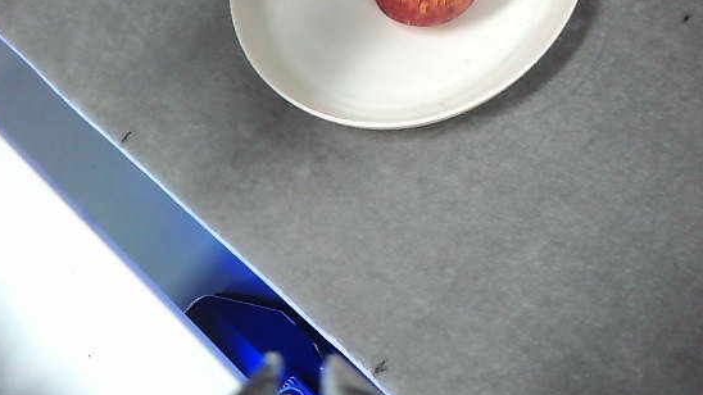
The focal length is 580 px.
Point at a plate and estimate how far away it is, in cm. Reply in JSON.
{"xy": [314, 33], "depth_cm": 35.9}
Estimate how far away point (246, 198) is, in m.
0.349
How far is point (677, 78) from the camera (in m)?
0.304
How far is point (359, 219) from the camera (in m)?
0.330
